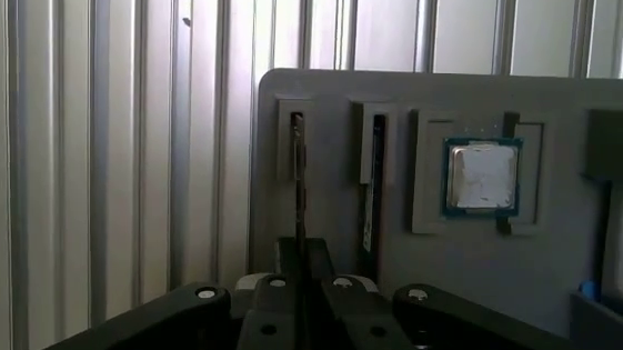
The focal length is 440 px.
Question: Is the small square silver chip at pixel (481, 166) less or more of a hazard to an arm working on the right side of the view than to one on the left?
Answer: More.

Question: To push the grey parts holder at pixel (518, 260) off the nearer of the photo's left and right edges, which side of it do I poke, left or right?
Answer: Left.

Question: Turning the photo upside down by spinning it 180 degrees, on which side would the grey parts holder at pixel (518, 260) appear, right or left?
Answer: Left.

